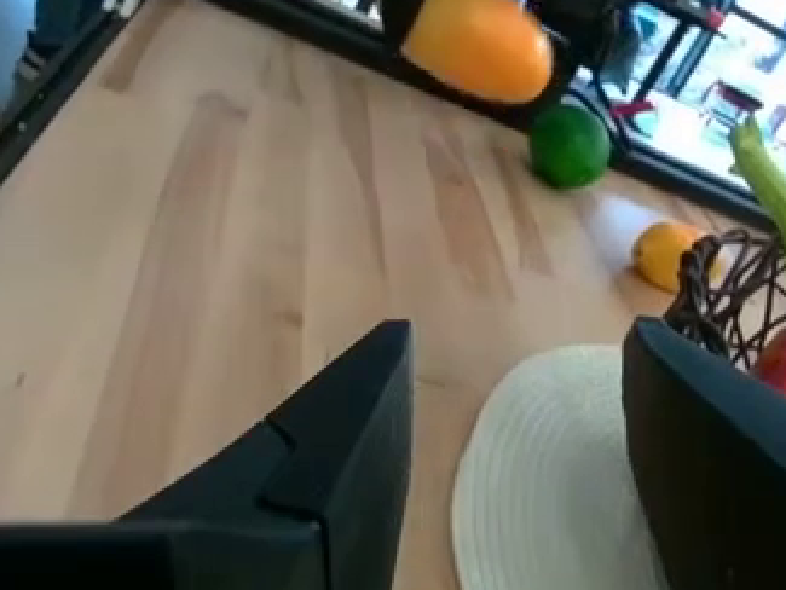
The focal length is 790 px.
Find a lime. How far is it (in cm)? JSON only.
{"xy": [569, 139], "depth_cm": 67.8}
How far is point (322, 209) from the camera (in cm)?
47.5
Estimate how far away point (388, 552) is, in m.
0.09
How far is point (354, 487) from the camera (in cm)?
6.9
